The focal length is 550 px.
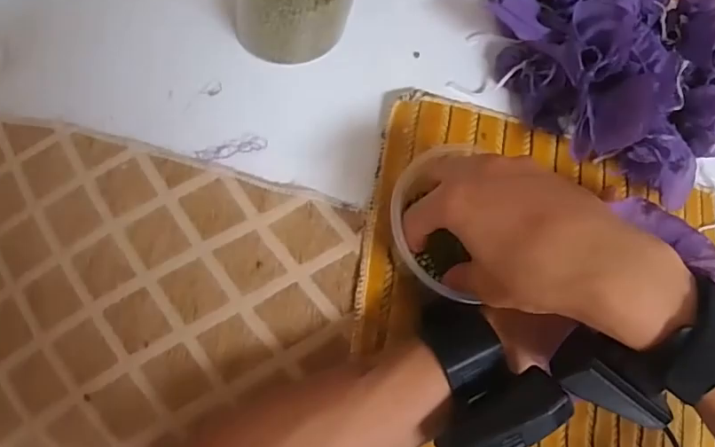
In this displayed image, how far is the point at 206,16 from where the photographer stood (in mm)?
361

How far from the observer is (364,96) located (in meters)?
0.378

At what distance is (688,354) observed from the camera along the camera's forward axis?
18.9 centimetres

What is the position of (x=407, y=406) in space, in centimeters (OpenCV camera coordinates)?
(2.4, 9.5, 27.2)

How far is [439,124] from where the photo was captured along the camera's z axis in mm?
377

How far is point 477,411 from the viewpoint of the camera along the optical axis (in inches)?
10.39

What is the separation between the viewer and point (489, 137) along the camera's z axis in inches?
15.02

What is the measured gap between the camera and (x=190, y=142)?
0.344 metres

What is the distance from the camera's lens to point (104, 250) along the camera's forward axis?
0.312 meters

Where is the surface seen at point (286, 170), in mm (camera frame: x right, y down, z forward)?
(-47, -34, 349)

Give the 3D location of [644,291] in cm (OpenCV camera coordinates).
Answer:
(11.8, 2.7, 20.2)

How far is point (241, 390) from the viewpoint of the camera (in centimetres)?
30.0
